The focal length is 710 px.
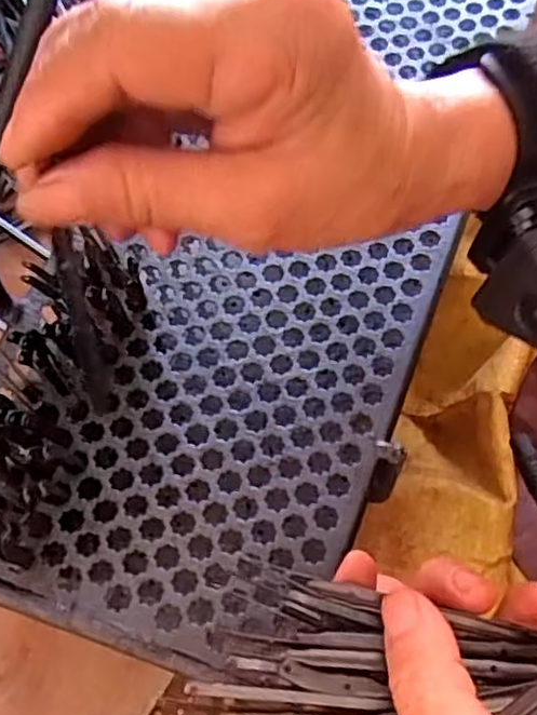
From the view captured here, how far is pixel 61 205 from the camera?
17.6 centimetres

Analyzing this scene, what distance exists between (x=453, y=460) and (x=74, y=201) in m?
0.267

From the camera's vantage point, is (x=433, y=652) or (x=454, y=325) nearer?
(x=433, y=652)

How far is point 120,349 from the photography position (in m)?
0.269

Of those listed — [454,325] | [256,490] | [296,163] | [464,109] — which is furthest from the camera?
[454,325]

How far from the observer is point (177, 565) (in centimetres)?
23.1

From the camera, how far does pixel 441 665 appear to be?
0.180 meters

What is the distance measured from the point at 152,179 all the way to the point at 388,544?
24.0cm

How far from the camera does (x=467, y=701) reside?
17.3cm

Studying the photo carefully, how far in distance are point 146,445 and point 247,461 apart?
3.6 cm

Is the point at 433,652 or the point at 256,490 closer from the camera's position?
the point at 433,652

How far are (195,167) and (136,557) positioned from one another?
12.9 centimetres

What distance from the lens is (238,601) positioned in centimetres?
22.4

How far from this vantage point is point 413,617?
19.2 centimetres

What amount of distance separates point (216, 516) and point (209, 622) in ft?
0.110

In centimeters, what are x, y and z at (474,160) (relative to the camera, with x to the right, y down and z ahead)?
(5.9, -5.5, 19.8)

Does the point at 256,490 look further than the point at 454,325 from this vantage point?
No

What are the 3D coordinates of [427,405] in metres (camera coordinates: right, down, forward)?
(0.098, 0.030, 0.424)

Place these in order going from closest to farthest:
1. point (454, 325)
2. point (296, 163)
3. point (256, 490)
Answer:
point (296, 163), point (256, 490), point (454, 325)

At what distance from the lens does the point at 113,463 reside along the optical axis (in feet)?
0.817

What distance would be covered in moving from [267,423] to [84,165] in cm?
11.3

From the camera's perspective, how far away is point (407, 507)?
1.157 ft

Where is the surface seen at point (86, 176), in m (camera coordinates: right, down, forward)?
(-0.042, -0.042, 0.172)
